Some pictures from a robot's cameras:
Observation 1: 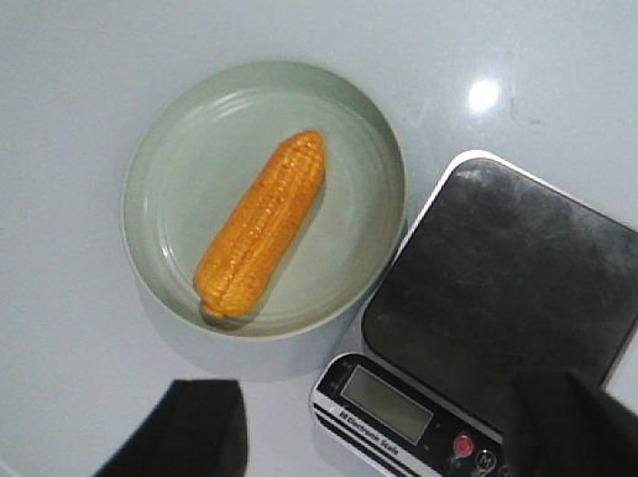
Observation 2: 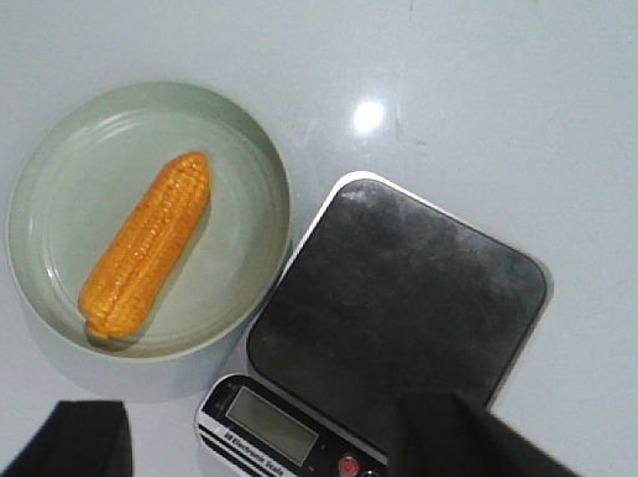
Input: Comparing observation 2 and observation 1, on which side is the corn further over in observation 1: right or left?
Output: Right.
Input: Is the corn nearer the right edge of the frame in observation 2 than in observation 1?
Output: No.
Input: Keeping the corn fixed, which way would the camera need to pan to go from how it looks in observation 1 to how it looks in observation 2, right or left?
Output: Right.
